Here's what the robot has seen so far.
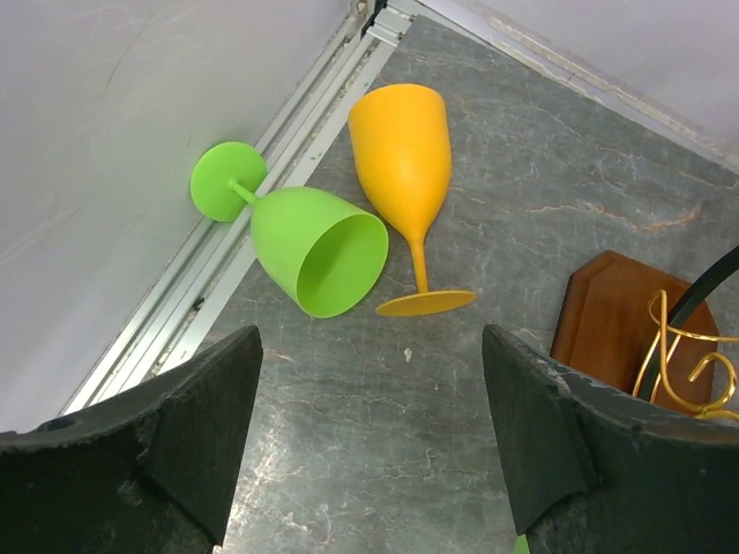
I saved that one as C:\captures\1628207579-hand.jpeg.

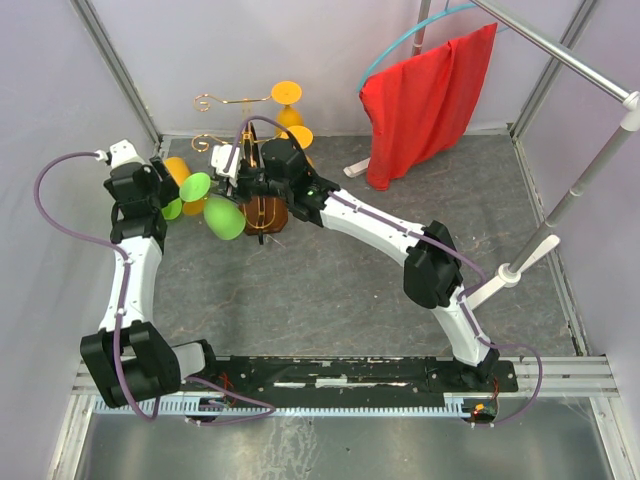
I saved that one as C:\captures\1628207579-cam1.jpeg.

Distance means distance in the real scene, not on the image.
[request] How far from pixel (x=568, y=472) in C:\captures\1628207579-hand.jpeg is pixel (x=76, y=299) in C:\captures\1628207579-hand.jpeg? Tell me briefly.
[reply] Estimated: 34.5 centimetres.
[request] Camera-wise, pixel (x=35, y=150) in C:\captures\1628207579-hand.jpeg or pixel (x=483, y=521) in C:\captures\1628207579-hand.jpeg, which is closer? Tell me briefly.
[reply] Pixel (x=35, y=150) in C:\captures\1628207579-hand.jpeg is closest.
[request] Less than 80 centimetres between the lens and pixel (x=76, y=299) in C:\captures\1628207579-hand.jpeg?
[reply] Yes
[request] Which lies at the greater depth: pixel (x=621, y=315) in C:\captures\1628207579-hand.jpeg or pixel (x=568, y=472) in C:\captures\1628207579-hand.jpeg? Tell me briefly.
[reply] pixel (x=621, y=315) in C:\captures\1628207579-hand.jpeg
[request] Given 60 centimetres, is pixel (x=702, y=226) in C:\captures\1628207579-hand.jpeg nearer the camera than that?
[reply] Yes
